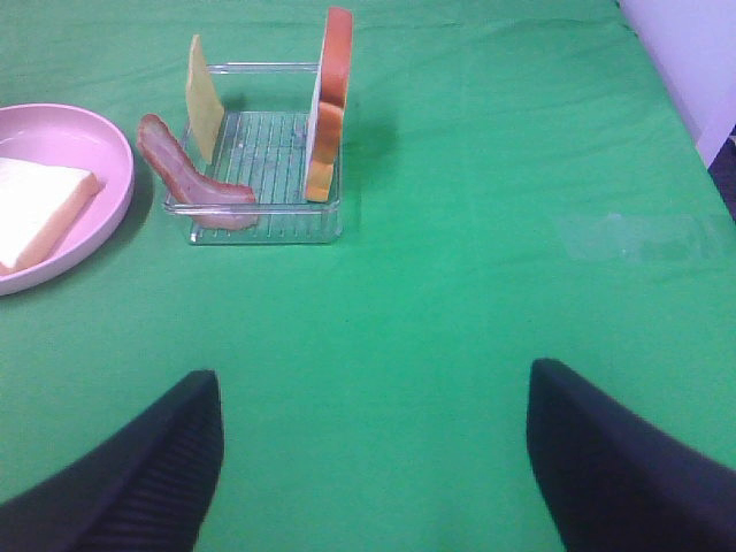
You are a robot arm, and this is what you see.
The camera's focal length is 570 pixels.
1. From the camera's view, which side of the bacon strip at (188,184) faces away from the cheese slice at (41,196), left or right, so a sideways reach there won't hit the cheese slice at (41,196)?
right
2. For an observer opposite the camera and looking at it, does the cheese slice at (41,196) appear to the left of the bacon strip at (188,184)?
no
